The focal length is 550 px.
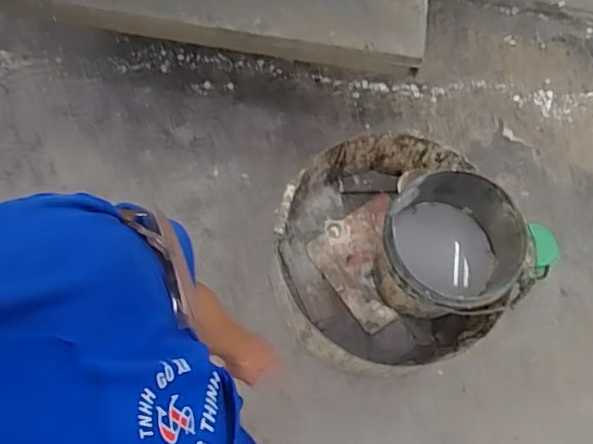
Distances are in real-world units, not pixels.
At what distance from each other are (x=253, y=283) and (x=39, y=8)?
33.43 inches

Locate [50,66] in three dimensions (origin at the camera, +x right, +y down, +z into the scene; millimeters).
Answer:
(-738, -468, 1653)

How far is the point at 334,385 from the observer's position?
142.3 centimetres

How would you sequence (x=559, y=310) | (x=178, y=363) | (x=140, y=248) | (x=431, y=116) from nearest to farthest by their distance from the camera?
(x=178, y=363) → (x=140, y=248) → (x=559, y=310) → (x=431, y=116)

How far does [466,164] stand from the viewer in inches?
54.99

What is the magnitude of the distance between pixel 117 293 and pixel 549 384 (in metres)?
1.48

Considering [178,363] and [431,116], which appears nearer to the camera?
[178,363]

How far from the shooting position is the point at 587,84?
178.4 centimetres

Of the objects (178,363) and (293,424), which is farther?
(293,424)

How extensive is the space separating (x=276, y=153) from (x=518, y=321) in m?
0.83

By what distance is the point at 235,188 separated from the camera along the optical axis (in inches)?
63.44

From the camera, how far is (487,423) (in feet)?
4.70

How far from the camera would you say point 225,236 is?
1525mm

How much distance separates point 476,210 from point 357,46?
0.48 m

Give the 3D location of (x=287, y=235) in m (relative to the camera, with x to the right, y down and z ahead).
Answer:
(-0.025, 0.038, 1.526)

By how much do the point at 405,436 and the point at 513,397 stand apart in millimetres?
316

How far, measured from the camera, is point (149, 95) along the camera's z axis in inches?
64.56

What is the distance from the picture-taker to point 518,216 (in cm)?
124.4

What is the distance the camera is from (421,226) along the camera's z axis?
1.39m

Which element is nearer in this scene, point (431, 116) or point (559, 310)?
point (559, 310)

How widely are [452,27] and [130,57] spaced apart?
1.04 meters

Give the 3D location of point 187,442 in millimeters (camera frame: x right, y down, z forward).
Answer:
(-59, 120, 298)

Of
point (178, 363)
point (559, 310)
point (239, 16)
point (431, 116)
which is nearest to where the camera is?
point (178, 363)
